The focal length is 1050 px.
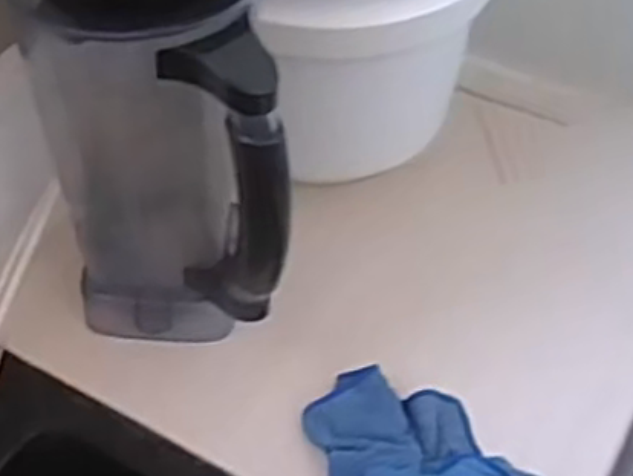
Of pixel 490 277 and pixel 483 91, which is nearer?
pixel 490 277

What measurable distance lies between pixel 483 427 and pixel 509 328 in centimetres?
9.5

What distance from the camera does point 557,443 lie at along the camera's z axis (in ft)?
2.378

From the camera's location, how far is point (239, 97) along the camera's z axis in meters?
0.547

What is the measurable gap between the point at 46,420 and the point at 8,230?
0.147 metres

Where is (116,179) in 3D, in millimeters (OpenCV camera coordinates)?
(-123, -36, 643)

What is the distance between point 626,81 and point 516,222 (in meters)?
0.166

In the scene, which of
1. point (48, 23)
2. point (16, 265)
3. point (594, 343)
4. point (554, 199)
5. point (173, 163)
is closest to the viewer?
point (48, 23)

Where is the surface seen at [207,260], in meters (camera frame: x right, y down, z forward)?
(-0.073, 0.015, 0.698)

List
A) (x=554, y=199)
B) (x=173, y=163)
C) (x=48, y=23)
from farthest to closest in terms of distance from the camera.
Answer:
(x=554, y=199) → (x=173, y=163) → (x=48, y=23)

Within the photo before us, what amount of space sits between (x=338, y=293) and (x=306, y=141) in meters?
0.122

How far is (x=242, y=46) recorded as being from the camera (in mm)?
549

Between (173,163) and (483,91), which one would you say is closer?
(173,163)

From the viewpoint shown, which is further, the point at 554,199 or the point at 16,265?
the point at 554,199

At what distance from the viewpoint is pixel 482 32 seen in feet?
3.073

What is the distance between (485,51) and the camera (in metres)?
0.945

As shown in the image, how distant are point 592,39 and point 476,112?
0.115 metres

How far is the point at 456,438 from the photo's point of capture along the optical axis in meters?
0.692

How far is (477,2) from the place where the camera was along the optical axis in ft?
2.558

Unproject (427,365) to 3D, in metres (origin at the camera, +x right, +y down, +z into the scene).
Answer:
(0.083, 0.095, 0.790)

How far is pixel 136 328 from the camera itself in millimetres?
733

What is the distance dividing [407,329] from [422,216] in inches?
4.38

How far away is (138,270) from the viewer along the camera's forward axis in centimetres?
70.0
